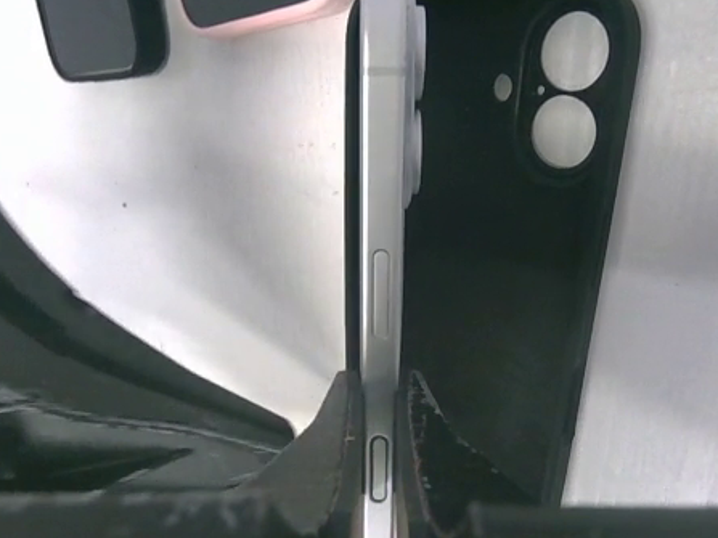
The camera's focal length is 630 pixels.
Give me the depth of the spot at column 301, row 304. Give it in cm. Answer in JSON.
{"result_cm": 22.6}
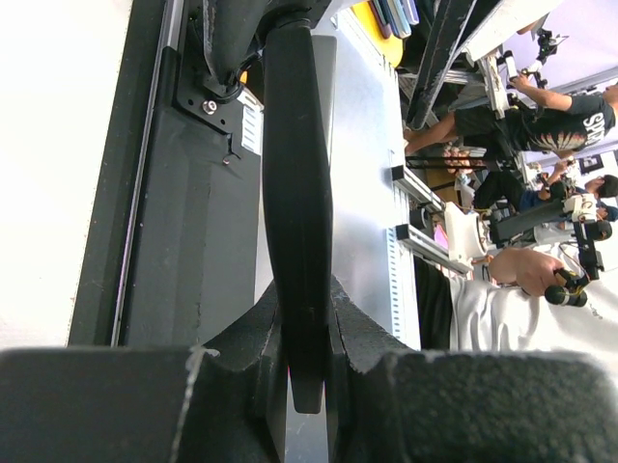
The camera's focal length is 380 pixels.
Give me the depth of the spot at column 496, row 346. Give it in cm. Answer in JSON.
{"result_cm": 100.6}
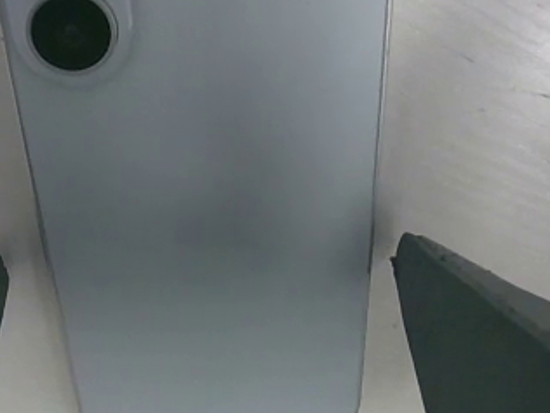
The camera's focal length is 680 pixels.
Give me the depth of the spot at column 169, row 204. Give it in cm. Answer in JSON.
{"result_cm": 14.0}
